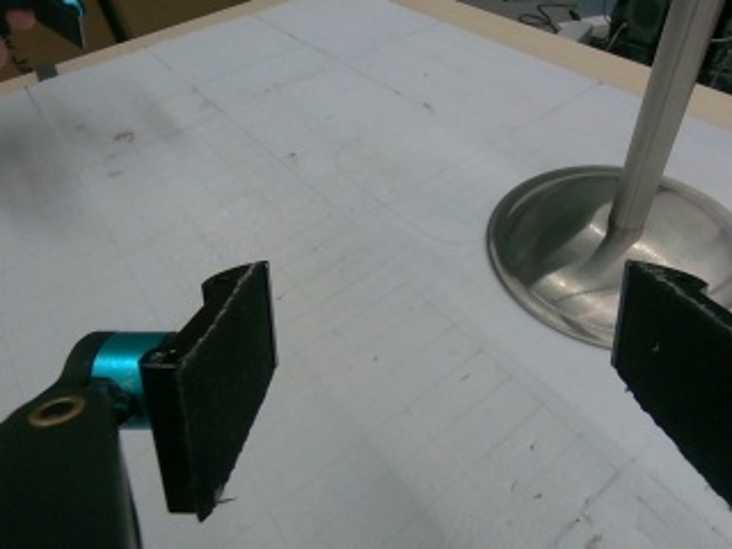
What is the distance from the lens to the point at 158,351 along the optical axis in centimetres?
7.1

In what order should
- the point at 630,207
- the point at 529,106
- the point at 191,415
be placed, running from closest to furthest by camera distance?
the point at 191,415 < the point at 630,207 < the point at 529,106

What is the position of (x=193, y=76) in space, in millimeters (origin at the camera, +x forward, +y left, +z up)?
(488, 166, 191)

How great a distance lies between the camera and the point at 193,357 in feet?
0.228

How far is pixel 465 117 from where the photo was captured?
383 mm

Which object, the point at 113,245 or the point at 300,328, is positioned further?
the point at 113,245

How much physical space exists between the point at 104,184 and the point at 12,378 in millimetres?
166

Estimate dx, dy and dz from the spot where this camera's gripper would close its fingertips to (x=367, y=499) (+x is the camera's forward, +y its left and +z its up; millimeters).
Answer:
(86, 14, -83)

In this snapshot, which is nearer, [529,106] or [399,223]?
[399,223]

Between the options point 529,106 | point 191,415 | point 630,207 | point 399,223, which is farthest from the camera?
point 529,106

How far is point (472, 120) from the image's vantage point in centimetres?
38.0

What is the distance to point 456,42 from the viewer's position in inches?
18.95

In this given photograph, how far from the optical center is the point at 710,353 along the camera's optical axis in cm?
7.4

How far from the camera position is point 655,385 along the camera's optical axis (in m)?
0.089

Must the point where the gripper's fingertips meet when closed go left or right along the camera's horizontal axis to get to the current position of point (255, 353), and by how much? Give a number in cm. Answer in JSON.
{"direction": "left", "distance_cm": 3.5}

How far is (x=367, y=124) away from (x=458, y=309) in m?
0.197

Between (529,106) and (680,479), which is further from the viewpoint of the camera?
(529,106)

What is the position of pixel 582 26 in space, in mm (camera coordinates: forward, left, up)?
(1630, -731, 838)

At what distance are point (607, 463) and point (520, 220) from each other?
0.476 ft

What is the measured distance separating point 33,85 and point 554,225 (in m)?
0.527

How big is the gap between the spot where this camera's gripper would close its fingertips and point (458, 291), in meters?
0.159

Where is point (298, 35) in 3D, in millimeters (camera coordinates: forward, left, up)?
(532, 71, 255)

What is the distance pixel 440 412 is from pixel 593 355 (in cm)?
7.9

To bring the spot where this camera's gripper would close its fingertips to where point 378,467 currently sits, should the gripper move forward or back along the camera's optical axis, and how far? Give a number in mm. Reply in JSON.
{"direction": "forward", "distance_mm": 95}

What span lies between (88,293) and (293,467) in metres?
0.173

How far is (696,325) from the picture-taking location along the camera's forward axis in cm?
7.8

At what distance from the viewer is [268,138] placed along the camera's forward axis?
0.395 metres
